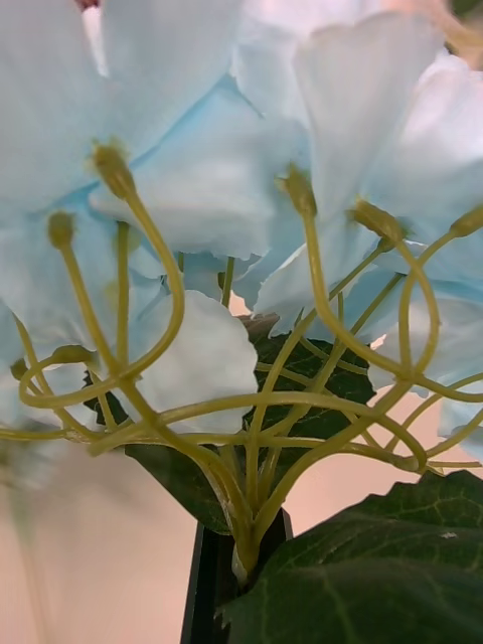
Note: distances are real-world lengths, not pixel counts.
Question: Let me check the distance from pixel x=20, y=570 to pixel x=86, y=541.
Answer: 2.8 in.

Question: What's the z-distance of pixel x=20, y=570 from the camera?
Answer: 12.0 in.

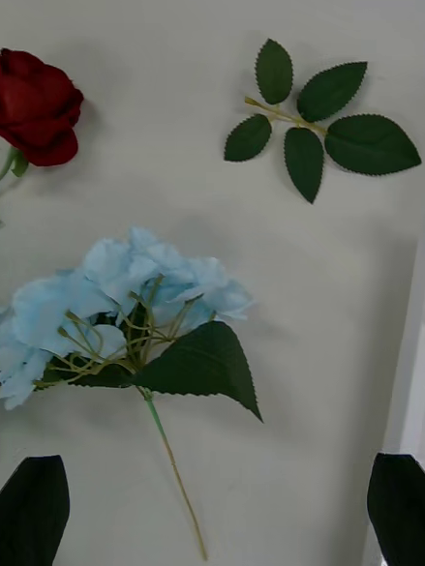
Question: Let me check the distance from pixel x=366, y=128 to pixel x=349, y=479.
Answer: 10.9 in.

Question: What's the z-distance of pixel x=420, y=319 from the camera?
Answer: 10.3 in.

